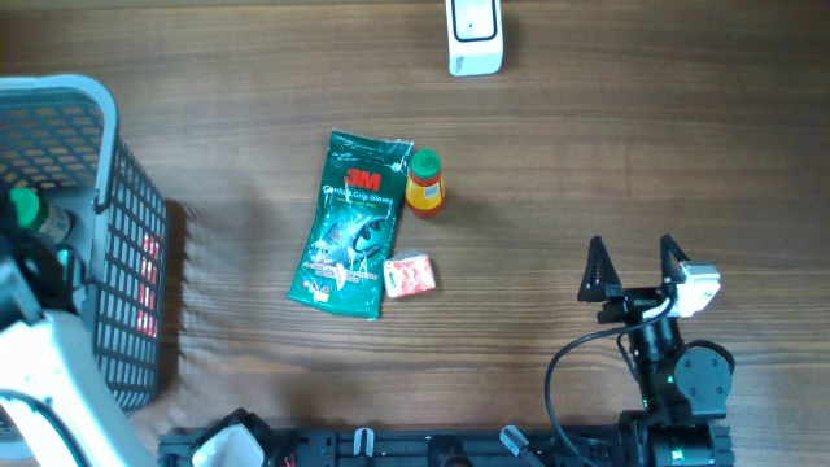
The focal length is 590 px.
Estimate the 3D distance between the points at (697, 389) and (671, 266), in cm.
20.8
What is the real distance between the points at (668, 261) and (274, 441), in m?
0.54
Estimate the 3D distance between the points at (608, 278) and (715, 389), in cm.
15.8
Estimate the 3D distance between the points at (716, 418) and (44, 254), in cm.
60.6
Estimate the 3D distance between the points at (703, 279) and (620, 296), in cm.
11.1
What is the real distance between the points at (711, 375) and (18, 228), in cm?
63.2
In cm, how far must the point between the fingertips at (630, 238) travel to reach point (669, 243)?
4.9
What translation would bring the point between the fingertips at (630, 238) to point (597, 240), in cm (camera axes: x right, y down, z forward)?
-4.9, 0.3, -2.1
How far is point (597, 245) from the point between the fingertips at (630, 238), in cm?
5.6
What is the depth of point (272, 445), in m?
0.72
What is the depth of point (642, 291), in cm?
67.5
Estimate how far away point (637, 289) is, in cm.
67.4
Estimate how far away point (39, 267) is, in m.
0.42
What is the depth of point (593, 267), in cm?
72.3
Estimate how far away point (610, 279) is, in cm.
67.5
